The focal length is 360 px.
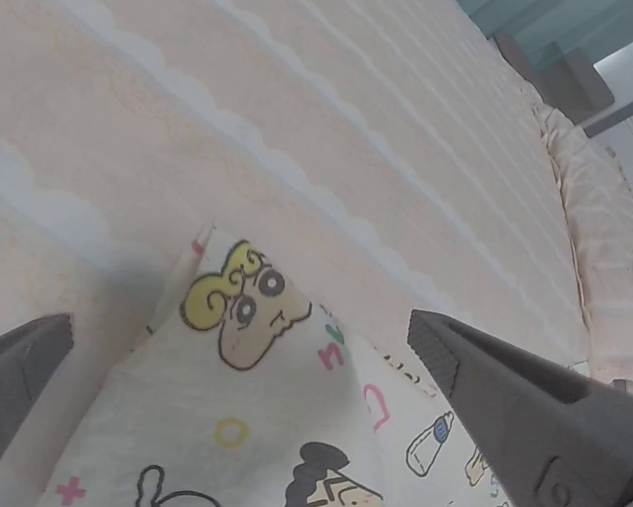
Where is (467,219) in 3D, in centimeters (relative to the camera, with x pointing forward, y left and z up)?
(30.2, -12.7, 2.4)

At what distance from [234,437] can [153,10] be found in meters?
0.182

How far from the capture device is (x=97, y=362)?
9.4cm

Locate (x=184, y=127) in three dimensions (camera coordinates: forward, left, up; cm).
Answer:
(13.0, 5.2, 4.9)

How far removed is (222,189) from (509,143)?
0.535 meters

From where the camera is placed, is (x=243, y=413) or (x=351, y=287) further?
(x=351, y=287)

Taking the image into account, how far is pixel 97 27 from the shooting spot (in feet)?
0.352

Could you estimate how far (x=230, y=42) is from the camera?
0.160 metres

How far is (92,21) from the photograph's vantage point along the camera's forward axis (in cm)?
10.6

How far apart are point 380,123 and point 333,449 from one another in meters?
0.198

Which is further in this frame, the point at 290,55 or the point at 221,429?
the point at 290,55

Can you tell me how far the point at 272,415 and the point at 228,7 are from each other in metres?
0.203

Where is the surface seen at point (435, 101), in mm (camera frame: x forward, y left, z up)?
(342, -127, 146)

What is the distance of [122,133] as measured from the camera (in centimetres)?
11.1

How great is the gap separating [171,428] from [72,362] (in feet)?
0.120

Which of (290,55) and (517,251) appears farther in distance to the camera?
(517,251)

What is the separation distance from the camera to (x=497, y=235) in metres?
0.345

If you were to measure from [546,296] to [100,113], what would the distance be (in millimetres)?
486

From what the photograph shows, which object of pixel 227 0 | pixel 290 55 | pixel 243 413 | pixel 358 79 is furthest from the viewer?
pixel 358 79

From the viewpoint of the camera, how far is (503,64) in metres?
0.857

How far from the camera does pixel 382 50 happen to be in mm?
294

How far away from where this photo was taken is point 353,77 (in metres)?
0.237

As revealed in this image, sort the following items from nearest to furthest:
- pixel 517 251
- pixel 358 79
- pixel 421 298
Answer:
1. pixel 421 298
2. pixel 358 79
3. pixel 517 251
